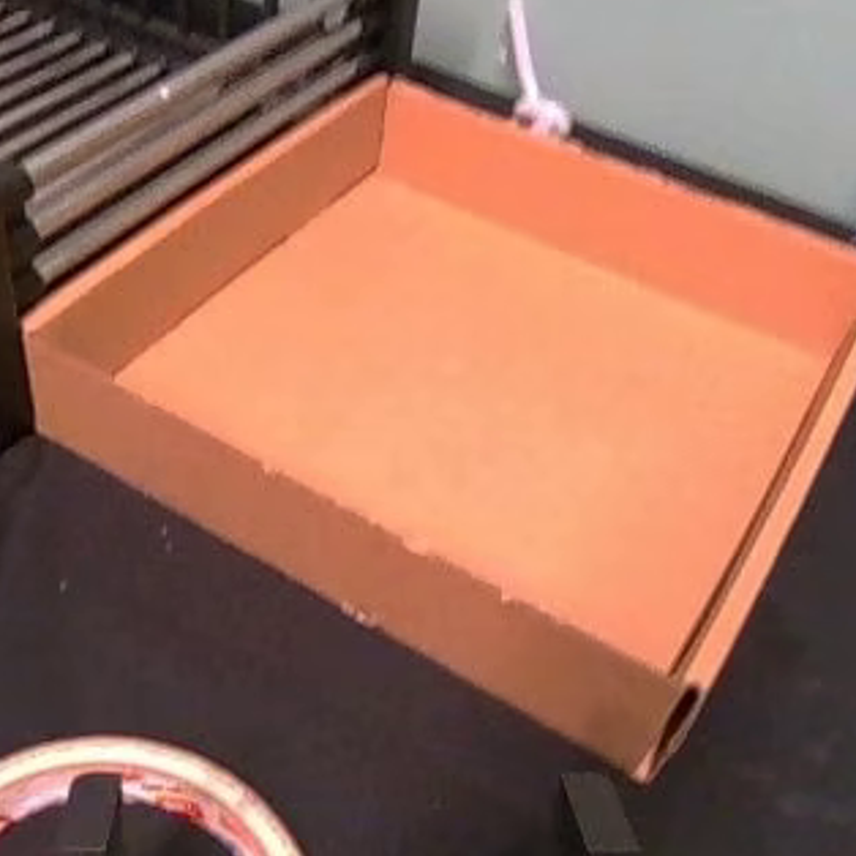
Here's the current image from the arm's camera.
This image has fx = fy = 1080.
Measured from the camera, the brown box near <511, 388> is 35 centimeters away.
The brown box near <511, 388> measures 20 centimeters across.
